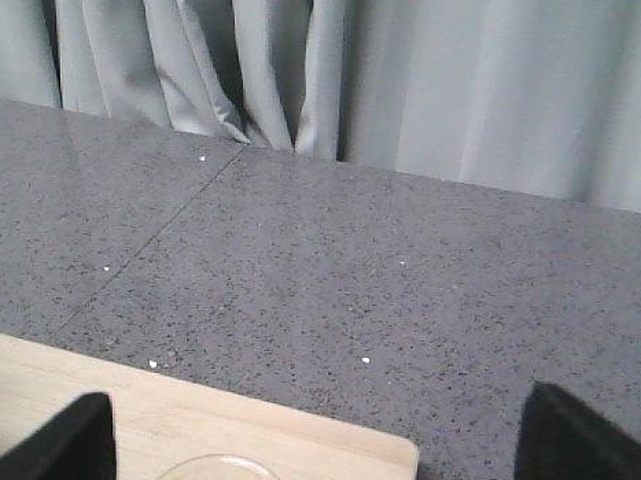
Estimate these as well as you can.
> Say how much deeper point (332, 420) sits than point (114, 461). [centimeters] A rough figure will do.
21
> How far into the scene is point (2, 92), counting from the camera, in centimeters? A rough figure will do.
69
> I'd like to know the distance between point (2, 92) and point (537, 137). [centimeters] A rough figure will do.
52
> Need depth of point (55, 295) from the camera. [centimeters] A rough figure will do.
42
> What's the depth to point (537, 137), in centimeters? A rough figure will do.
56
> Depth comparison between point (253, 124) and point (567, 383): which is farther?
point (253, 124)
